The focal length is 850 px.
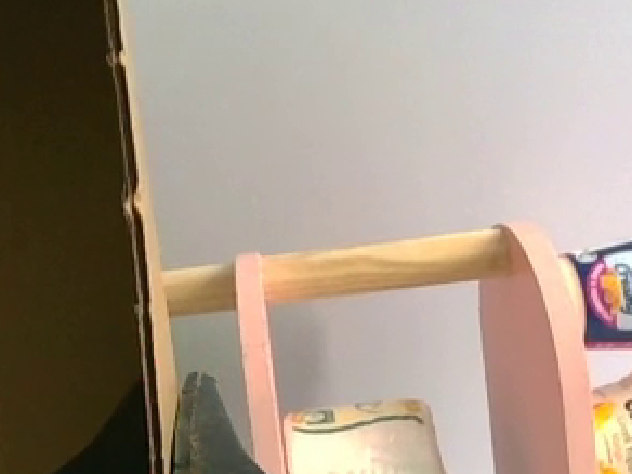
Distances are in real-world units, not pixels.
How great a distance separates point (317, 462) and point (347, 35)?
0.299 m

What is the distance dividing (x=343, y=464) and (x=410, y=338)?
21.4 centimetres

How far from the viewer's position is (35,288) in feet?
0.521

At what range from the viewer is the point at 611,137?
67.0 centimetres

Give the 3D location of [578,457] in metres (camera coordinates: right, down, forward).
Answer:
(0.139, 0.119, 0.470)

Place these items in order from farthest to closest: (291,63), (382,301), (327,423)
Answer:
1. (382,301)
2. (291,63)
3. (327,423)

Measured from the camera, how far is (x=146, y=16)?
23.96 inches

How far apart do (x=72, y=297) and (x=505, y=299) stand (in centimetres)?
43.5

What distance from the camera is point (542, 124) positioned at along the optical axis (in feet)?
2.165

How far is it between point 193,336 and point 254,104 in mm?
192

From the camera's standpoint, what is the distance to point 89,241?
0.519 ft

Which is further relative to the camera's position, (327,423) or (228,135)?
(228,135)

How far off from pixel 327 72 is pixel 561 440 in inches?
11.99

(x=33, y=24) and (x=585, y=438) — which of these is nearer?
(x=33, y=24)

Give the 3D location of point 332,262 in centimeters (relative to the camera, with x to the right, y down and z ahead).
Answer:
(0.9, 1.7, 53.3)

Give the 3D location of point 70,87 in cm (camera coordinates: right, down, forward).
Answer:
(-4.7, -2.8, 15.8)

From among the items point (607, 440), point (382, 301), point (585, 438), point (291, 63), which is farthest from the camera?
point (382, 301)

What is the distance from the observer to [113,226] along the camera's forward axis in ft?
0.518

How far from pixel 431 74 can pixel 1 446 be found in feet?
1.718

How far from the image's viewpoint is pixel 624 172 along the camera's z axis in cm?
68.0

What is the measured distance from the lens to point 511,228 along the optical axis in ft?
1.754

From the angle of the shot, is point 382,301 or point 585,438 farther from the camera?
point 382,301

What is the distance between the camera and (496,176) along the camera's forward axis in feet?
2.208
